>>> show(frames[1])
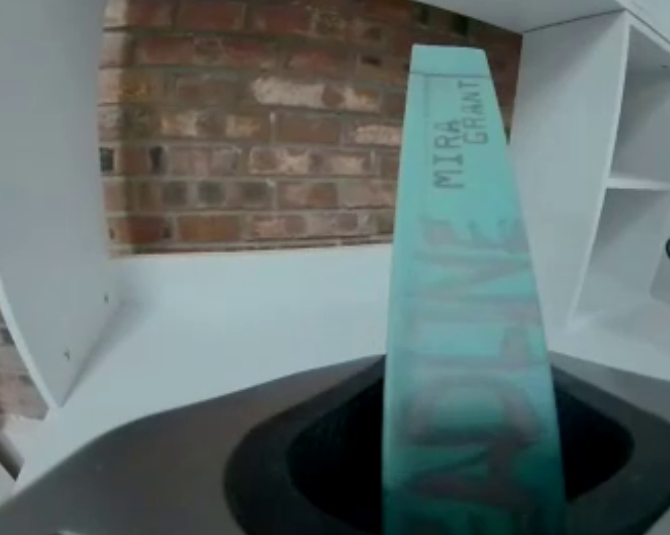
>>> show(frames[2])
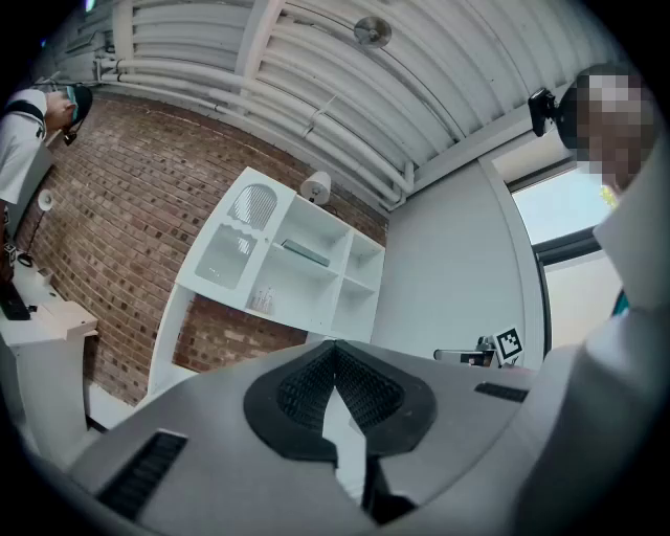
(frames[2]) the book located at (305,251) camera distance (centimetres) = 76.0
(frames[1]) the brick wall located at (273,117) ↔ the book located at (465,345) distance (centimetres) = 53.0
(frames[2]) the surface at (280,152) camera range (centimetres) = 117.1
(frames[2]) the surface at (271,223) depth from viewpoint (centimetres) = 69.6
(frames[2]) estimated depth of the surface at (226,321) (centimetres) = 77.3
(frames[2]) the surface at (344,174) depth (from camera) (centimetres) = 128.9
